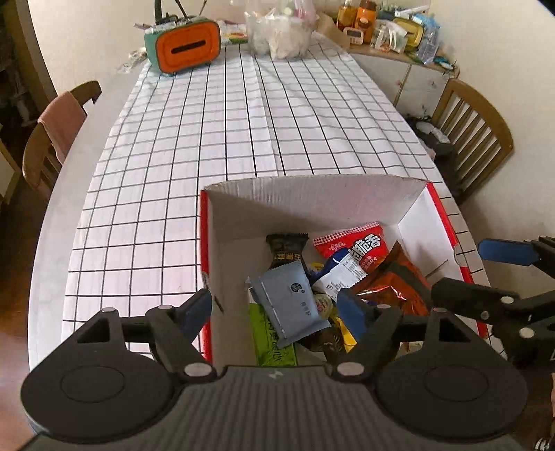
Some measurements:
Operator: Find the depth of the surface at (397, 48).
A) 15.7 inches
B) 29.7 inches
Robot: B
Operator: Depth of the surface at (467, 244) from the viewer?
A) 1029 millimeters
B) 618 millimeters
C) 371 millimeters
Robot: C
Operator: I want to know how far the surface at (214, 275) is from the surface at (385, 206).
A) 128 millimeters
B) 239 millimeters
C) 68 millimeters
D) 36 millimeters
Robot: B
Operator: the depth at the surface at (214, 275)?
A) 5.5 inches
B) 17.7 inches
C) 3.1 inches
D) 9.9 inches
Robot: D
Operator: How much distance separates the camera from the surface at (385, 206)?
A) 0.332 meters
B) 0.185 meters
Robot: A
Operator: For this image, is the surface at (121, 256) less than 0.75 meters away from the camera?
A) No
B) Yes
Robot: B
